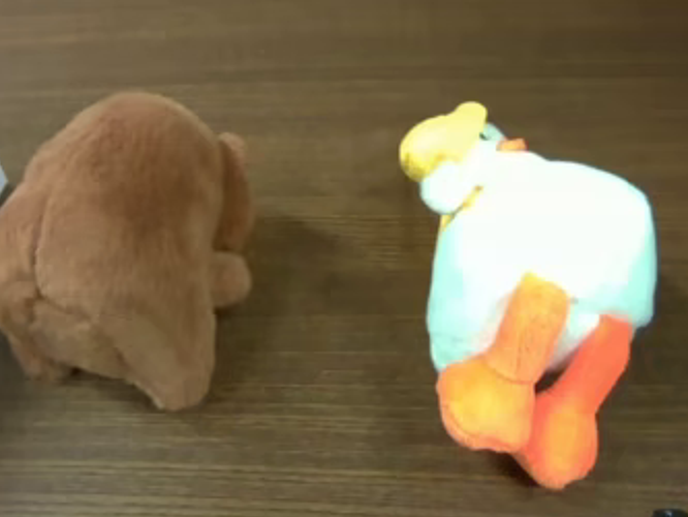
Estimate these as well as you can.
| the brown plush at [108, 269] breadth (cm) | 9 |
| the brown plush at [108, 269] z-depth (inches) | 8 |
